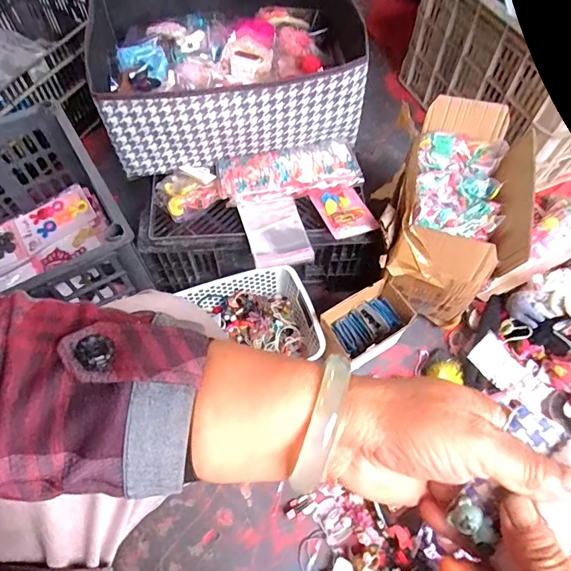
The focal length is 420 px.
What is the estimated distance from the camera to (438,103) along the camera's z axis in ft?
2.48

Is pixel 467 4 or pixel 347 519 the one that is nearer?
pixel 347 519

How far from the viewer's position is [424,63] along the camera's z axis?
41.70 inches

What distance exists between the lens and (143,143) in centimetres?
66.3

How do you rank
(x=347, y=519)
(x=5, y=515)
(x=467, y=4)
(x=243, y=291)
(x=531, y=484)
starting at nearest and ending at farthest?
1. (x=531, y=484)
2. (x=5, y=515)
3. (x=347, y=519)
4. (x=243, y=291)
5. (x=467, y=4)

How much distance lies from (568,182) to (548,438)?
101.6cm

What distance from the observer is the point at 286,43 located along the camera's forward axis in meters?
0.71

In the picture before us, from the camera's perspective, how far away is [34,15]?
119.1 centimetres

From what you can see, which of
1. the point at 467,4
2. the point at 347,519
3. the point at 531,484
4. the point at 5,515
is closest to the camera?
the point at 531,484

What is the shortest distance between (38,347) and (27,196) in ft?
2.57

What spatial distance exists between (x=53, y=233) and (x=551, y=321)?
940 mm

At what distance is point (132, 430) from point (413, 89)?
1.16 metres

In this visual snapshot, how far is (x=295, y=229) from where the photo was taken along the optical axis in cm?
70.2

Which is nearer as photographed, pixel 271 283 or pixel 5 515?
pixel 5 515

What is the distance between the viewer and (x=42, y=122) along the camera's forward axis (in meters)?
0.73

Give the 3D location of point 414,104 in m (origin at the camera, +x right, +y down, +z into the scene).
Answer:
(0.340, -0.475, 1.110)

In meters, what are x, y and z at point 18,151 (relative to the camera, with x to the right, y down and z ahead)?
(-0.491, -0.246, 0.777)

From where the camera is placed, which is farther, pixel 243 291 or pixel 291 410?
pixel 243 291

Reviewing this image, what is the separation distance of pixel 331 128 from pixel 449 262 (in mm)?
292

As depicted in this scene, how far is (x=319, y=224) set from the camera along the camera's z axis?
2.327 feet

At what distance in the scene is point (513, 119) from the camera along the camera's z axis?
33.61 inches

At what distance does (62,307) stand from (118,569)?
1.899 feet

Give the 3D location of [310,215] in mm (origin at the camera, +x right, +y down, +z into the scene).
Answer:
(43, -119, 719)
